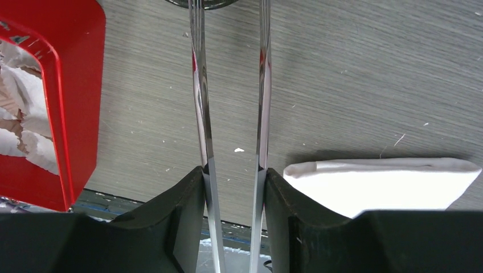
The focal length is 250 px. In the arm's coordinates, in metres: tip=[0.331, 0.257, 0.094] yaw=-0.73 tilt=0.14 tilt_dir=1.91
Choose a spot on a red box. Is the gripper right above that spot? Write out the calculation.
Red box: at (56, 28)
Where the gripper would land: (246, 91)
Gap right in the picture ≈ -0.103 m
Gap up in the picture ≈ 0.066 m
Picture right, in the arm's axes = (cos(yaw), sin(yaw)) = (cos(-0.73), sin(-0.73)) = (0.745, -0.667)
Picture up, in the arm's axes = (-sin(yaw), cos(yaw)) = (0.667, 0.745)
Move = gap right · picture right + gap up · picture up = -0.103 · (0.745, -0.667) + 0.066 · (0.667, 0.745) = (-0.033, 0.118) m
Target = tip + move = (0.331, 0.257) + (-0.033, 0.118) = (0.298, 0.375) m
Distance to move = √((-0.033)² + 0.118²) = 0.123 m
Lined up (within 0.02 m)? 0.123 ≥ 0.02, so no
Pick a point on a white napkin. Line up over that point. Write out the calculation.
White napkin: at (354, 186)
Where the gripper would land: (246, 91)
Gap right in the picture ≈ 0.114 m
Gap up in the picture ≈ -0.095 m
Picture right, in the arm's axes = (cos(yaw), sin(yaw)) = (cos(-0.73), sin(-0.73)) = (0.745, -0.667)
Picture up, in the arm's axes = (-sin(yaw), cos(yaw)) = (0.667, 0.745)
Move = gap right · picture right + gap up · picture up = 0.114 · (0.745, -0.667) + (-0.095) · (0.667, 0.745) = (0.022, -0.147) m
Target = tip + move = (0.331, 0.257) + (0.022, -0.147) = (0.353, 0.110) m
Distance to move = √(0.022² + (-0.147)²) = 0.149 m
Lined up before the move (within 0.02 m)? 0.149 ≥ 0.02, so no
